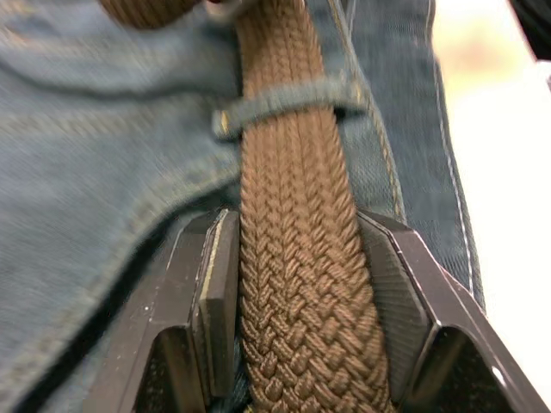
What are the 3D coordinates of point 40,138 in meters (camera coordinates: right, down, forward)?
(-0.084, -0.024, 0.121)

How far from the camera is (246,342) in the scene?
0.068 metres

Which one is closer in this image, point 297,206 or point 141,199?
point 297,206

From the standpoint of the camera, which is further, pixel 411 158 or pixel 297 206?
pixel 411 158

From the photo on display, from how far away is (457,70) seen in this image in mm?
173

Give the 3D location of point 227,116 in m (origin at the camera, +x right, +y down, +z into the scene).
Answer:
(-0.015, -0.029, 0.113)

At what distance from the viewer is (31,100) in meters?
0.131

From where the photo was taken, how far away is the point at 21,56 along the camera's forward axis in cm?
13.9

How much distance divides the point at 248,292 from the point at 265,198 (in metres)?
0.025

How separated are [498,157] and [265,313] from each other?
0.423ft

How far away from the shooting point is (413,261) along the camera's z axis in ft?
0.210

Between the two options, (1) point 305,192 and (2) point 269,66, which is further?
(2) point 269,66

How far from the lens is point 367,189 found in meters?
0.105

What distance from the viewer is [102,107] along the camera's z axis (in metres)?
0.128

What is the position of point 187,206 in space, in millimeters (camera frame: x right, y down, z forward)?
(-25, 1, 100)

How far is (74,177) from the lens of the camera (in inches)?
4.37

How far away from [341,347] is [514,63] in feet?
0.638

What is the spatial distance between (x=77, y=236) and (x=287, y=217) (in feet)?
0.207

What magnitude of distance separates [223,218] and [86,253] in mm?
45

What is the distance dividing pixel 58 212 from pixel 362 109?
10.3 cm

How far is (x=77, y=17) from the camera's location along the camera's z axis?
5.90 inches

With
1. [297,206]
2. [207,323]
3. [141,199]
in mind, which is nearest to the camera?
[207,323]

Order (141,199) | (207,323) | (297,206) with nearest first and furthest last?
1. (207,323)
2. (297,206)
3. (141,199)
